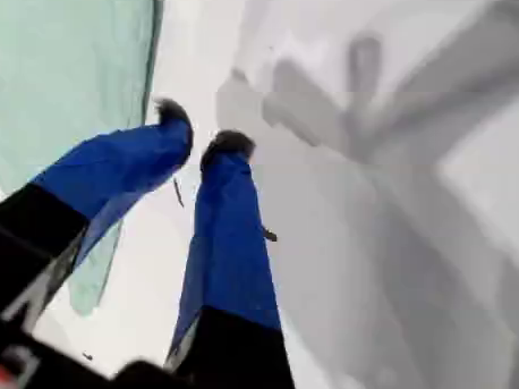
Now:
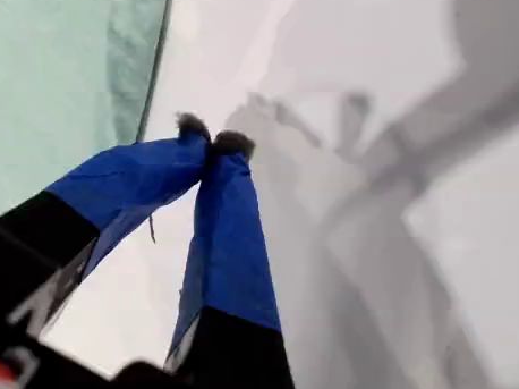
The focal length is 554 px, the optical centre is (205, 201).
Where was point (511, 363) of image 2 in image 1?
out of view
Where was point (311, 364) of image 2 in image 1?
[351, 309]
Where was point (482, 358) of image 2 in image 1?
out of view
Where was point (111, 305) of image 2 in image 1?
[148, 285]
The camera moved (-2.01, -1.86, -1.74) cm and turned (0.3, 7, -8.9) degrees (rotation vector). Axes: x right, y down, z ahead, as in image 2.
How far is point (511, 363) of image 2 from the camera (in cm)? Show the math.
In image 1: out of view, so can't triangulate
Depth ≈ 16.6 cm
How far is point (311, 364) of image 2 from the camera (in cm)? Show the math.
In image 1: (351, 309)
Lens distortion: small
Without the rotation = (351, 309) rotated by (-0.3, -7, 8.9) degrees = (263, 325)
Parallax in x = 263 - 311 = -48 px
Pixels from centre = 263 - 205 = 58 px
Depth = (focal length × move right - pixels from centre × move ahead) / parallax = (554 × (-2.01) - 58 × (-1.74)) / (-48) = (-1113.54 - (-100.92)) / (-48) = -1012.62 / (-48) = 21.1 cm
